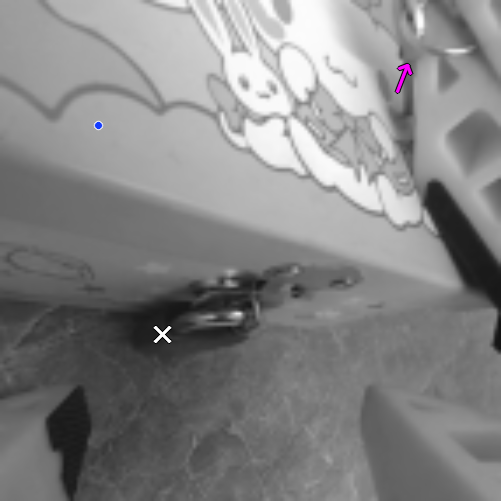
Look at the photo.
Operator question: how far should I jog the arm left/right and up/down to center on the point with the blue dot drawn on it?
left by 0.013 m, then up by 0.065 m
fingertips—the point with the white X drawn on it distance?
0.021 m
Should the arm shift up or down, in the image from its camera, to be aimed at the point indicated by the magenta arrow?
up
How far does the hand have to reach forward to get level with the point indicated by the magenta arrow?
0.026 m
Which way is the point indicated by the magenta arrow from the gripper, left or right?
right
